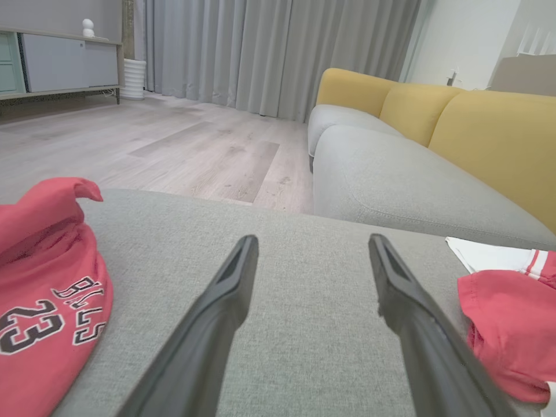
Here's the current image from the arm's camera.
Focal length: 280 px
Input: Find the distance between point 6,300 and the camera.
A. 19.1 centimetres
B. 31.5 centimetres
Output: A
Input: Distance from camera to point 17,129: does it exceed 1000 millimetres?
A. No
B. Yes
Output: B
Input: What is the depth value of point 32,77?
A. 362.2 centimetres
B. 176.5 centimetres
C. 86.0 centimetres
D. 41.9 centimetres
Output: B
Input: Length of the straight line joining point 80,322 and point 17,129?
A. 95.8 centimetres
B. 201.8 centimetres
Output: B
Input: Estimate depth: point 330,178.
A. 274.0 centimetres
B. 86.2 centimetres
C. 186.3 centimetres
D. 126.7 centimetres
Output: B
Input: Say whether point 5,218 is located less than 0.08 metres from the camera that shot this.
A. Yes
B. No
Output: B
